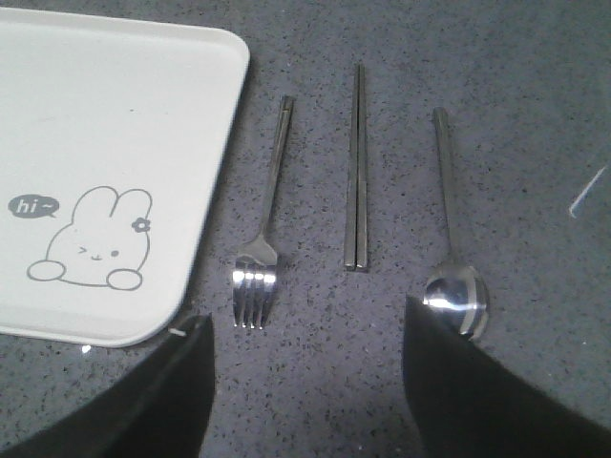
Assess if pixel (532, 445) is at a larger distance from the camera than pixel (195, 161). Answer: nope
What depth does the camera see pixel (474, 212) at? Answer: 311 mm
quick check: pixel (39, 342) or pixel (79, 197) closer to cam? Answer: pixel (39, 342)
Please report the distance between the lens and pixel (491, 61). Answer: 395 mm
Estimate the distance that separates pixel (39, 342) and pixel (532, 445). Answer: 265 mm
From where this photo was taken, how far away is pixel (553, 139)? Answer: 347 mm
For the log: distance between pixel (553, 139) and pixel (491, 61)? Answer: 91 mm
